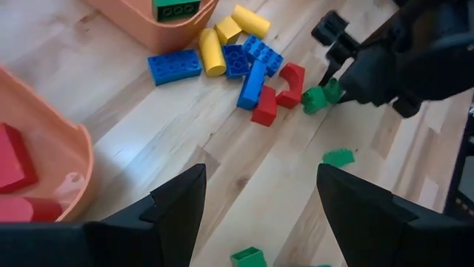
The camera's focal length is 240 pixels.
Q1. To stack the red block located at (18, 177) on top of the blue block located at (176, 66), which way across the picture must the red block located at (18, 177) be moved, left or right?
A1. Right.

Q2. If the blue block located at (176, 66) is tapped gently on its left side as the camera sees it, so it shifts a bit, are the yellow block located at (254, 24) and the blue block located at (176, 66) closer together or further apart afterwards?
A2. Closer together.

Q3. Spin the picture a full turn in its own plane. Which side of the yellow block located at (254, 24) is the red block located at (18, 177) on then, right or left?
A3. Left.

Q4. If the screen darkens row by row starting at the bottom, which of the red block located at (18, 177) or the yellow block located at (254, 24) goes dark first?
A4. The red block.

